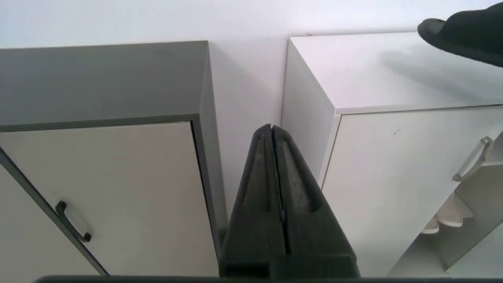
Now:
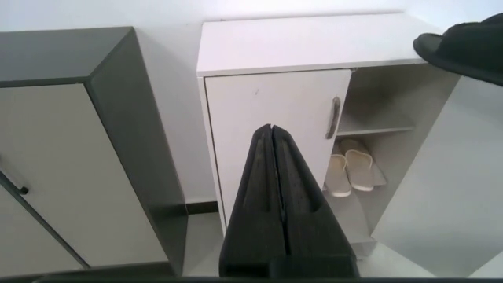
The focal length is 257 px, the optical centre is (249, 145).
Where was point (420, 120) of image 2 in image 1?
out of view
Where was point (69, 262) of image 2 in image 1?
out of view
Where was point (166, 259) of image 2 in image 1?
out of view
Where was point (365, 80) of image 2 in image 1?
hidden
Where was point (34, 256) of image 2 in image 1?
out of view
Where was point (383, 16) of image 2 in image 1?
out of view
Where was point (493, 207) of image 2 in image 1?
out of view
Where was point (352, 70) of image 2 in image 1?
out of view
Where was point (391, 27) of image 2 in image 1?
out of view
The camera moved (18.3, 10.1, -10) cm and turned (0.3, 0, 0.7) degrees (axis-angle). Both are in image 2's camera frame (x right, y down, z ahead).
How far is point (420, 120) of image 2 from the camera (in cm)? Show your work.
In image 1: out of view, so can't triangulate
Estimated depth ≈ 55.7 cm
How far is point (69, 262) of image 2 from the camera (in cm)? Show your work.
In image 1: out of view, so can't triangulate
Estimated depth ≈ 70.1 cm
